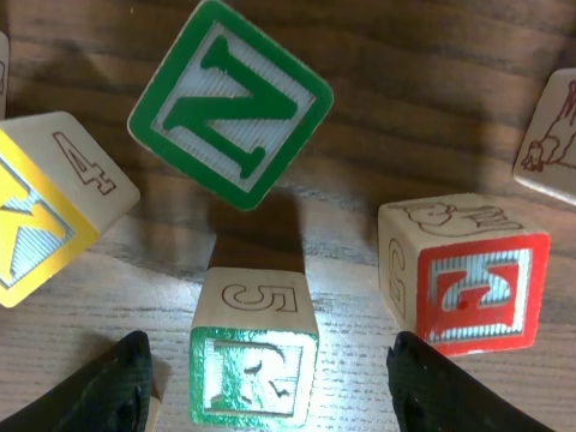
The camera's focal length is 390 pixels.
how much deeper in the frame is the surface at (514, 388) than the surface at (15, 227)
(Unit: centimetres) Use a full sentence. The distance from the camera to the surface at (514, 388) exceeds that to the surface at (15, 227) by 6.2 cm.
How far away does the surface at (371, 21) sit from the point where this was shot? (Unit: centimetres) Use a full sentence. Seen from the camera, the surface at (371, 21) lies at a depth of 9.7 cm.
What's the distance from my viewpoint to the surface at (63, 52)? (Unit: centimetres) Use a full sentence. The z-distance from the camera to the surface at (63, 52) is 9.4 cm.
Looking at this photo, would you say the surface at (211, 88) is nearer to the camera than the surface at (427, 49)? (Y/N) Y
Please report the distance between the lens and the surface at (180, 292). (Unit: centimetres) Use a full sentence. The distance between the lens and the surface at (180, 292) is 11.8 cm.
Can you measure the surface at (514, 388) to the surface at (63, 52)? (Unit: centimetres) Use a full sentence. The surface at (514, 388) and the surface at (63, 52) sit about 17.4 cm from each other.
